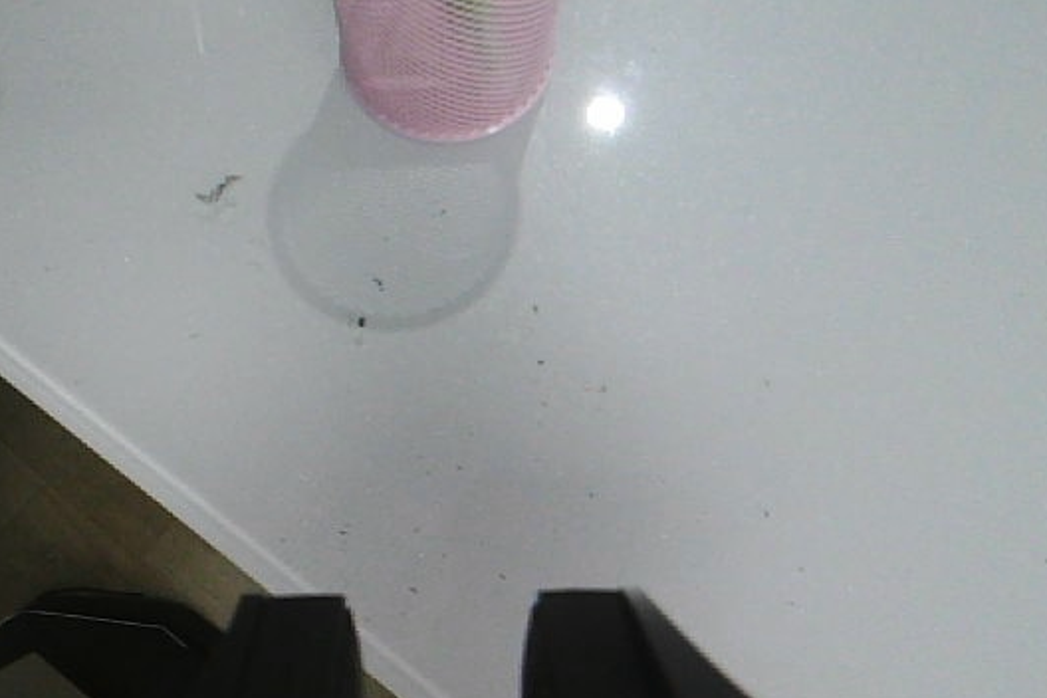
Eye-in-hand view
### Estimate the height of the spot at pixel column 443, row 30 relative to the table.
Relative to the table, the height of the spot at pixel column 443, row 30 is 61mm.

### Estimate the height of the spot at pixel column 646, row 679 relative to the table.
The spot at pixel column 646, row 679 is 227mm above the table.

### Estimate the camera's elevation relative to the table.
The lens's height over the table is 326mm.

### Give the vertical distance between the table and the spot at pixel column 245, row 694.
The spot at pixel column 245, row 694 is 230mm above the table.

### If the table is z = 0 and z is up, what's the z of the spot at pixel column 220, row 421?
The spot at pixel column 220, row 421 is 0mm above the table.

